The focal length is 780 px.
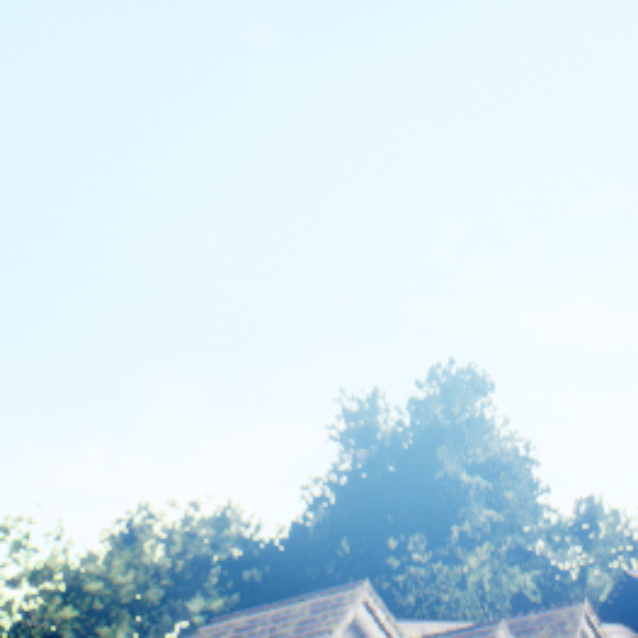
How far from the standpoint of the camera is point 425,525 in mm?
79416

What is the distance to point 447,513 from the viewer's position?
73984mm

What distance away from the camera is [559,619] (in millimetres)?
32172

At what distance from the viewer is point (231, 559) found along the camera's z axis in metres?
84.9
